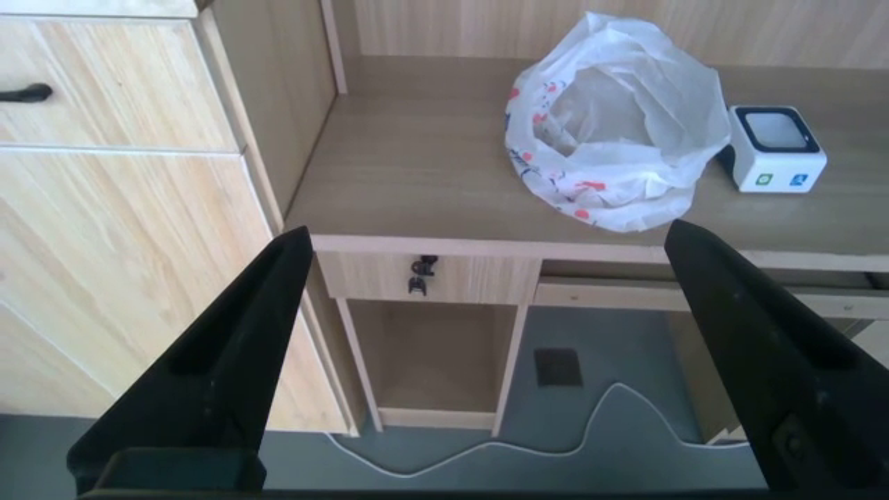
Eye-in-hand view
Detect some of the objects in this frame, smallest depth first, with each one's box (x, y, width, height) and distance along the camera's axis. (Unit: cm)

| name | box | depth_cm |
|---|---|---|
| light wooden cabinet | [0, 0, 364, 433] | 44.8 |
| small white box | [718, 106, 108, 87] | 57.6 |
| white plastic bag | [506, 12, 225, 220] | 67.2 |
| light wooden cabinet | [338, 299, 188, 136] | 103.6 |

